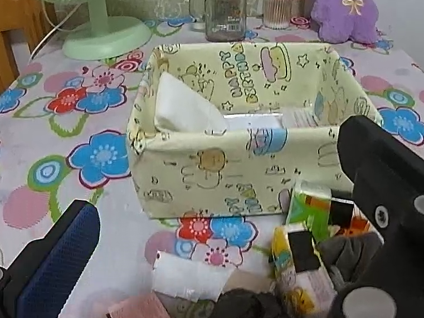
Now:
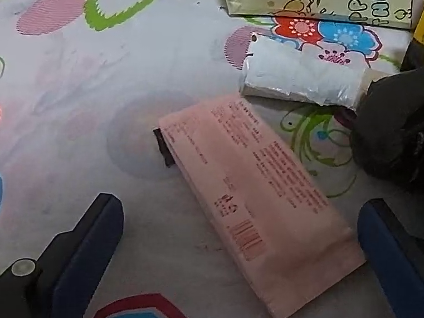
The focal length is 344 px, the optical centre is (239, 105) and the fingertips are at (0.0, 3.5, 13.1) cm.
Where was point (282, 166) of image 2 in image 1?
out of view
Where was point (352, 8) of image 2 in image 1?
[233, 211]
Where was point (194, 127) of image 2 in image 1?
[126, 315]
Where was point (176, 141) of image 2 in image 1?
out of view
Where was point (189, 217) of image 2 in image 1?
out of view
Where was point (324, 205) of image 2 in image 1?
out of view
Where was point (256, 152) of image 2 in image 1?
out of view
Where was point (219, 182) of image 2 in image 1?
out of view
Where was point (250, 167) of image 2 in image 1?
out of view
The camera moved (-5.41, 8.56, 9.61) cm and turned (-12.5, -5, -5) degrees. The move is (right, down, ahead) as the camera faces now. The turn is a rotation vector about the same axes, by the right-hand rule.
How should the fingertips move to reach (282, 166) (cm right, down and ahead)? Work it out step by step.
In image 1: out of view, so can't triangulate
Estimated depth ≈ 12.3 cm
Right of the camera = (x - centre x) × depth / focal length = (282 - 239) × 12.3 / 344 = 1.5 cm
Down from the camera = (y - centre y) × depth / focal length = (166 - 105) × 12.3 / 344 = 2.2 cm
Offset = (right, down, depth) - fingertips = (1.5, 2.2, 12.3) - (0.0, 3.5, 13.1) = (1.5, -1.3, -0.8) cm
Would closing now pinch that exact spot? maybe
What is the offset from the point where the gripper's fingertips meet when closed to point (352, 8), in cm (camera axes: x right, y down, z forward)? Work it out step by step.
In image 1: (233, 211)
Lens distortion: too large to triangulate
Estimated depth ≈ 19.5 cm
Right of the camera ≈ 6.9 cm
Down from the camera ≈ -5.9 cm
Offset = (right, down, depth) - fingertips = (6.9, -5.9, 19.5) - (0.0, 3.5, 13.1) = (6.9, -9.4, 6.4) cm
Would closing now pinch that exact spot? no
